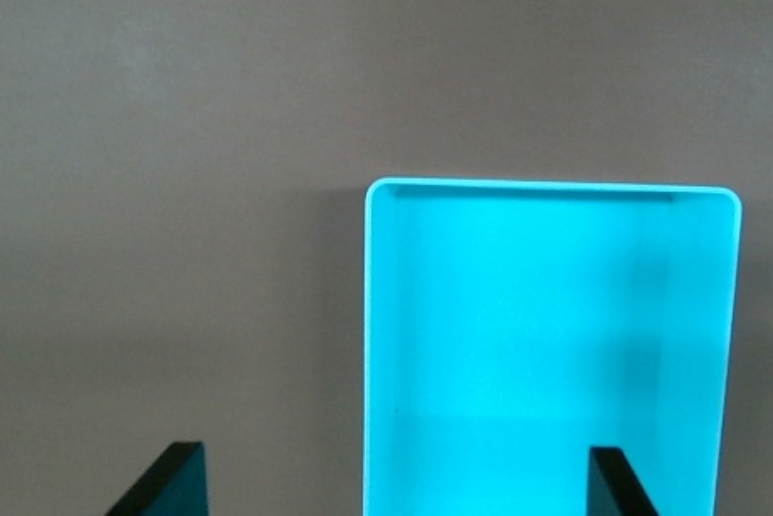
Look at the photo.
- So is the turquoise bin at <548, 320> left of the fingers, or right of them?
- right
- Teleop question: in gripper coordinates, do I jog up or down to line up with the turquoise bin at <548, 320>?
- down
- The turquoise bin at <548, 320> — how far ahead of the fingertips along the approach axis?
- approximately 35.7 centimetres
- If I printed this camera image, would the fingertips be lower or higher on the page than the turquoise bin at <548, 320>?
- lower
